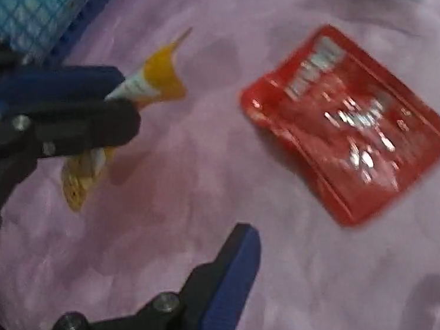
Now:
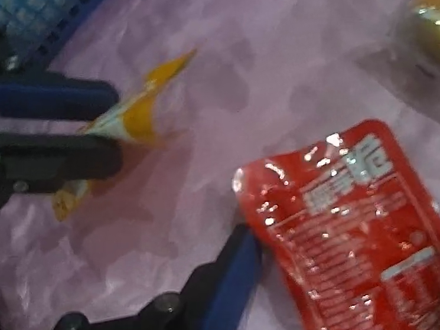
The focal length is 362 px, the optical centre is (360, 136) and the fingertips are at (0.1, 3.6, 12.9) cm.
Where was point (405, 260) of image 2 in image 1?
[368, 106]
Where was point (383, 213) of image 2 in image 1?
[343, 82]
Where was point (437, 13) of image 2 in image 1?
out of view
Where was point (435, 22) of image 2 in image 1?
out of view
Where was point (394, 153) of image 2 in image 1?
[344, 42]
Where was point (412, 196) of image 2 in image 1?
[362, 64]
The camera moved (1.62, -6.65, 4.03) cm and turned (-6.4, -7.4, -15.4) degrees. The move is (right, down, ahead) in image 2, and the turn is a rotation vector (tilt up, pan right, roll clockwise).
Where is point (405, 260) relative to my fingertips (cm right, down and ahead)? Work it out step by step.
In image 1: (368, 106)
Lens distortion: small
With the camera's turn undone = (368, 106) rotated by (6.4, 7.4, 15.4) degrees = (429, 74)
Parallax in y = 74 − 260 = -186 px
Pixels from centre = 74 − 136 = -62 px
Depth = (focal length × move down − pixels from centre × move ahead) ÷ parallax = (362 × (-6.65) − (-62) × 4.03) ÷ (-186) = (-2407.3 − (-249.86)) ÷ (-186) = -2157.44 ÷ (-186) = 11.6 cm
Right of the camera ≈ 1.5 cm
Down from the camera ≈ 4.2 cm
Offset = (right, down, depth) − fingertips = (1.5, 4.2, 11.6) − (0.1, 3.6, 12.9) = (1.4, 0.6, -1.3) cm
Between the fingers? yes
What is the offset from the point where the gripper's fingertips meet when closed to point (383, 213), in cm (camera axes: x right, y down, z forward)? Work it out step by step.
In image 1: (343, 82)
Lens distortion: small
With the camera's turn undone = (343, 82) rotated by (6.4, 7.4, 15.4) degrees = (410, 44)
Parallax in y = 44 − 213 = -169 px
Pixels from centre = 44 − 136 = -92 px
Depth = (focal length × move down − pixels from centre × move ahead) ÷ parallax = (362 × (-6.65) − (-92) × 4.03) ÷ (-169) = (-2407.3 − (-370.76)) ÷ (-169) = -2036.54 ÷ (-169) = 12.1 cm
Right of the camera = (x − centre x) × depth ÷ focal length = (383 − 360) × 12.1 ÷ 362 = 0.8 cm
Down from the camera = (y − centre y) × depth ÷ focal length = (213 − 136) × 12.1 ÷ 362 = 2.6 cm
Offset = (right, down, depth) − fingertips = (0.8, 2.6, 12.1) − (0.1, 3.6, 12.9) = (0.7, -1.0, -0.8) cm
Between the fingers? maybe
